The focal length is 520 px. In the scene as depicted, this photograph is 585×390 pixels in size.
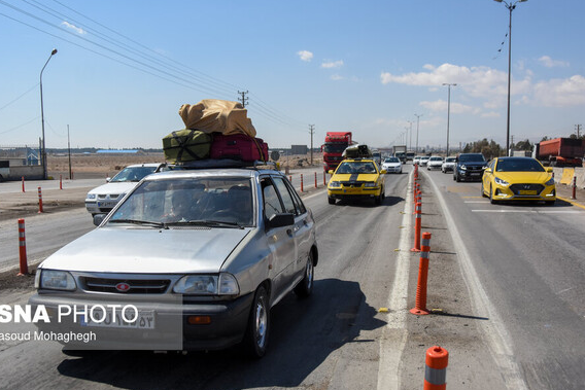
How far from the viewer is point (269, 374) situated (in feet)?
13.5

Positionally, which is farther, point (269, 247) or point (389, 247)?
point (389, 247)

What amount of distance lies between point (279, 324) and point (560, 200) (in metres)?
17.6

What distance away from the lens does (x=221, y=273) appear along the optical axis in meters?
3.86

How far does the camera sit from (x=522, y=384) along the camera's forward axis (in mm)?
4046

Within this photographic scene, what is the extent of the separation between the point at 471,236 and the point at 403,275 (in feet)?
14.7

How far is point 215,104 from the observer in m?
7.05

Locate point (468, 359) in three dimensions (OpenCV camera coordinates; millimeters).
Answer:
(1529, 1436, 4521)

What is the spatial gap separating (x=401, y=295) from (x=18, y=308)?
4.64 metres

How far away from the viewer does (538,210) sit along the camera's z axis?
16456mm

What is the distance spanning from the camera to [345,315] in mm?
5815

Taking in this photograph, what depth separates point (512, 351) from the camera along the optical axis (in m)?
4.73

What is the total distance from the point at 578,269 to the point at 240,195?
6.03 m

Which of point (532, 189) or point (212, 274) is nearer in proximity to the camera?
point (212, 274)

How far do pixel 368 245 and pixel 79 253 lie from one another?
7.20m

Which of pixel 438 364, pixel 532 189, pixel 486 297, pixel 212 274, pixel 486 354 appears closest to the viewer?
pixel 438 364

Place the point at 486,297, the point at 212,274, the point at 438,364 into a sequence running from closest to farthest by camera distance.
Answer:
1. the point at 438,364
2. the point at 212,274
3. the point at 486,297

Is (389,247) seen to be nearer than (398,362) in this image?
No

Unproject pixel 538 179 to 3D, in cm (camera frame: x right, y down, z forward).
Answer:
(837, -53, 1775)

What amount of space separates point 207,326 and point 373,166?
56.9ft

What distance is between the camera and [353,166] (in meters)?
20.5

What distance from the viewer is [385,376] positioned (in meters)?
4.13

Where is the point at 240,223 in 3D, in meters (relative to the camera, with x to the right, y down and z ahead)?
(-0.49, 0.27, 4.80)
